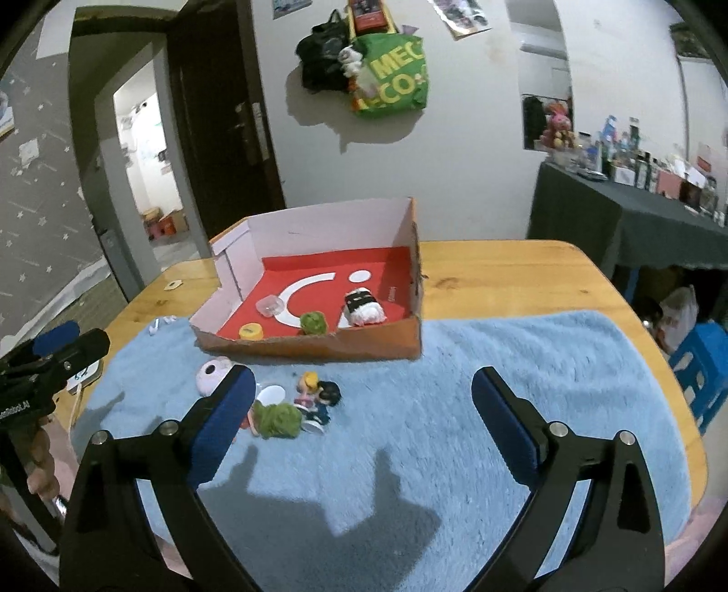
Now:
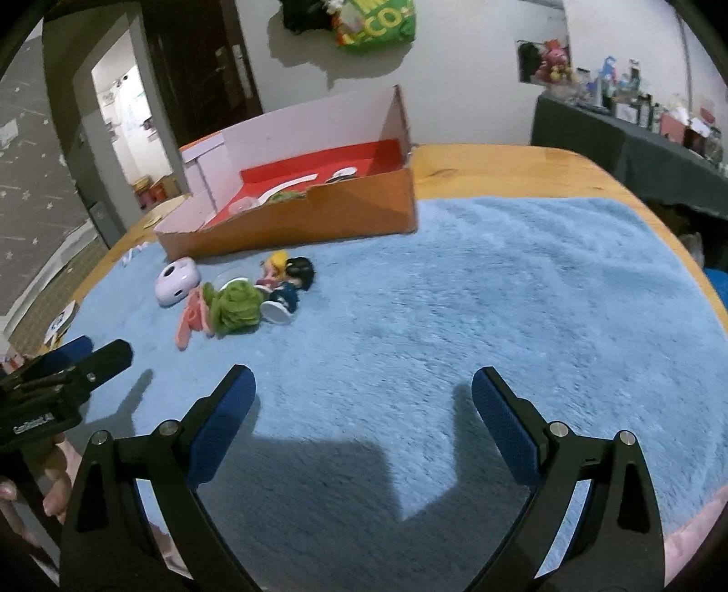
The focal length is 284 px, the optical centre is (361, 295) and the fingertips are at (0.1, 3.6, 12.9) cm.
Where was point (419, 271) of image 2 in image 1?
[420, 398]
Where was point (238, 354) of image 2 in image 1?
[284, 455]
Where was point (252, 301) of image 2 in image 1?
[296, 421]
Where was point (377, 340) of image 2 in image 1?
[387, 453]
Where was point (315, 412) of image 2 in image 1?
[346, 501]
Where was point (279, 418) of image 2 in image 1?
[321, 505]
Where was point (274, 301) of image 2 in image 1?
[311, 420]
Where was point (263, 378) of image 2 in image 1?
[306, 475]
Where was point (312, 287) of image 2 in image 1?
[338, 405]
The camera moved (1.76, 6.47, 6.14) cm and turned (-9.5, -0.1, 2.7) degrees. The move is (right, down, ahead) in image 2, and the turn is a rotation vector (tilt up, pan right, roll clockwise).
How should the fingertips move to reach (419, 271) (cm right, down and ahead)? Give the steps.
In image 1: (420, 398)
Lens distortion: too large to triangulate
Depth ≈ 18.7 cm
Right of the camera = (x − centre x) × depth ÷ focal length = (419 − 361) × 18.7 ÷ 284 = 3.8 cm
Down from the camera = (y − centre y) × depth ÷ focal length = (271 − 295) × 18.7 ÷ 284 = -1.6 cm
From the fingertips = (right, down, depth) − fingertips = (3.8, -1.6, 18.7) − (0.1, 3.6, 12.9) = (3.7, -5.2, 5.8) cm
Between the fingers? no
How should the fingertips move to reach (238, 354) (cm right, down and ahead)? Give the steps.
In image 1: (284, 455)
Lens distortion: noticeable, but triangulation still works here
Without the rotation = (284, 455) rotated by (9.5, 0.1, -2.7) degrees = (296, 401)
Parallax in x = 296 − 238 = 58 px
Pixels from centre = 296 − 361 = -65 px
Depth = (focal length × move right − pixels from centre × move ahead) ÷ parallax = (284 × 1.76 − (-65) × 6.14) ÷ 58 = (499.84 − (-399.1)) ÷ 58 = 898.94 ÷ 58 = 15.5 cm
Right of the camera ≈ -7.4 cm
Down from the camera ≈ 3.5 cm
From the fingertips = (right, down, depth) − fingertips = (-7.4, 3.5, 15.5) − (0.1, 3.6, 12.9) = (-7.5, -0.1, 2.6) cm
Between the fingers? no
